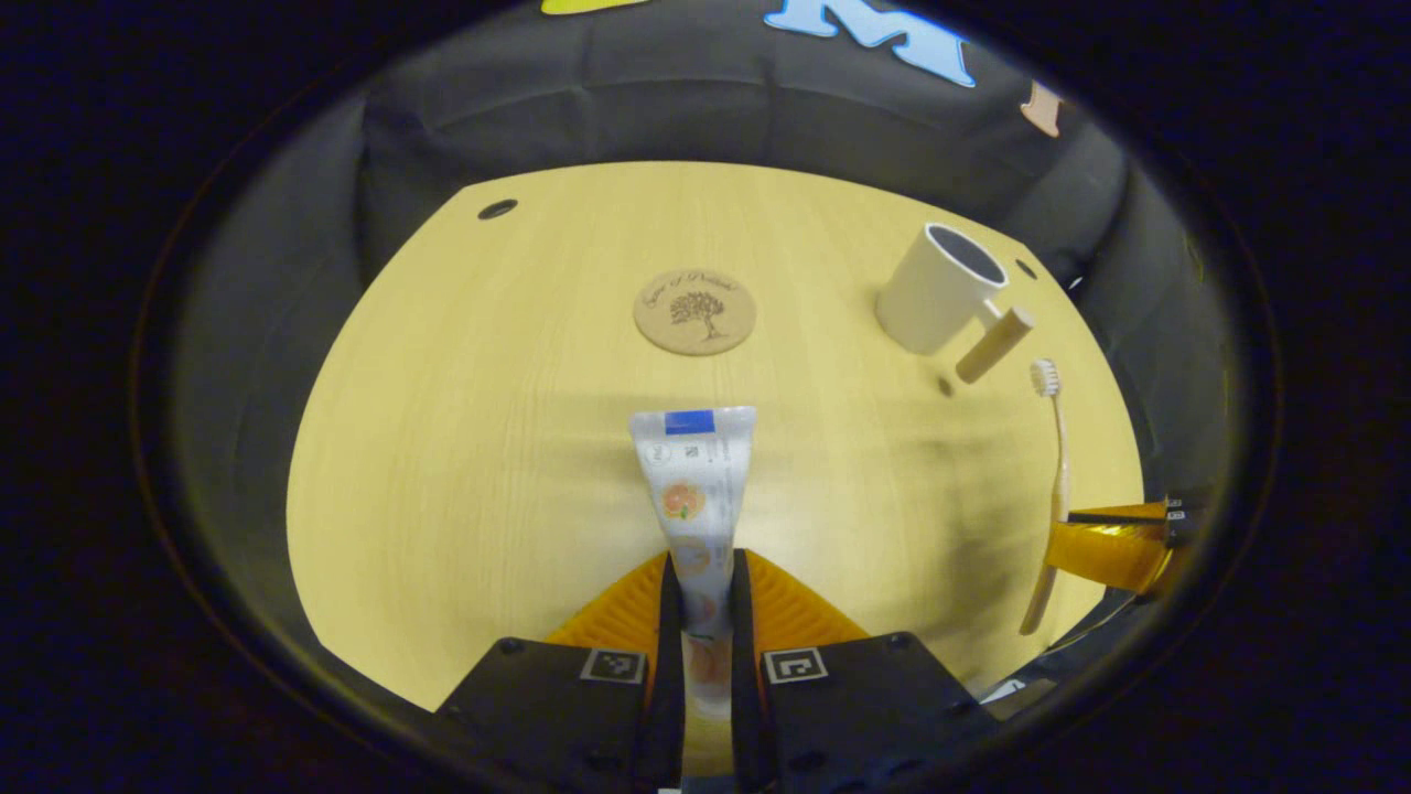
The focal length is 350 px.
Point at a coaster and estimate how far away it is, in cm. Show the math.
Location: (692, 310)
Edge pixels: (634, 312), (755, 312)
Apparent size = 755 - 634 = 121 px
True size: about 9.4 cm
Distance from the camera = focal length * true size / apparent size = 350 * 9.4 / 121 = 27.2 cm
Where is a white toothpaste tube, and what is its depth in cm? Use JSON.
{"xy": [692, 442], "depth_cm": 10.9}
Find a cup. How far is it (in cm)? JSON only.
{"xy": [948, 279], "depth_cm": 19.3}
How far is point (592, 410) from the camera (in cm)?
21.5
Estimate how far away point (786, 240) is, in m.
0.337
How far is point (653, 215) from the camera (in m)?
0.347
